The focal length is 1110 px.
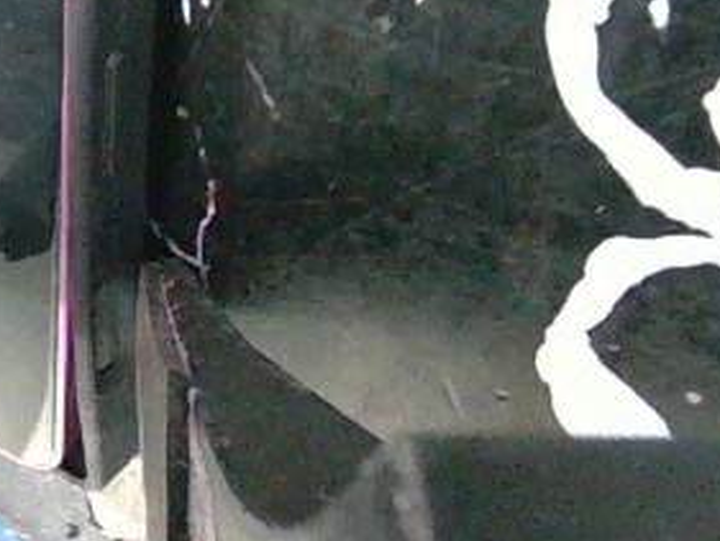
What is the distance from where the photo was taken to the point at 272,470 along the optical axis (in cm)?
7.8

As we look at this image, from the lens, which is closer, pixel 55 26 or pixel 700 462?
pixel 700 462

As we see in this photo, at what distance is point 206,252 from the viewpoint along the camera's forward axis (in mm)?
141

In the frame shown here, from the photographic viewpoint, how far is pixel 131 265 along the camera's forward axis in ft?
0.46

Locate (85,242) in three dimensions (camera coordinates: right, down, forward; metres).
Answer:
(-0.033, -0.003, 0.130)

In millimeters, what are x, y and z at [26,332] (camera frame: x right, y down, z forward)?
(-46, 9, 151)

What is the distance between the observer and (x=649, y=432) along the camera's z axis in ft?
0.38

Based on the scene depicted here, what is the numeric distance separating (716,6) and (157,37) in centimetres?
6.0

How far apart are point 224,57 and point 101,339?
0.05m

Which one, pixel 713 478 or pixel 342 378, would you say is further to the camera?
pixel 342 378

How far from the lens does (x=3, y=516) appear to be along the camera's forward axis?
0.917ft

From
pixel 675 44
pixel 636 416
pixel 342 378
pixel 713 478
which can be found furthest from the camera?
pixel 342 378

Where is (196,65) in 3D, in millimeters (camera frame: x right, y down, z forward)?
(-18, -22, 119)

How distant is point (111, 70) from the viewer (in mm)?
115

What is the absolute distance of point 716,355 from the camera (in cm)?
10.4

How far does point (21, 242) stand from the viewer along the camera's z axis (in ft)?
0.46

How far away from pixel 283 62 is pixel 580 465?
0.261 feet

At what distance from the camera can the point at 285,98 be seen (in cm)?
11.4

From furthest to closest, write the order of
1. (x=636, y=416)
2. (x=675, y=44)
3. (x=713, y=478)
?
(x=636, y=416), (x=675, y=44), (x=713, y=478)

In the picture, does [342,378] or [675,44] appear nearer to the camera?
[675,44]

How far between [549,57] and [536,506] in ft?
0.21

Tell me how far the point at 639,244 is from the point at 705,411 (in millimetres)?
18

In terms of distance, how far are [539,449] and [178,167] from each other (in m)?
0.10
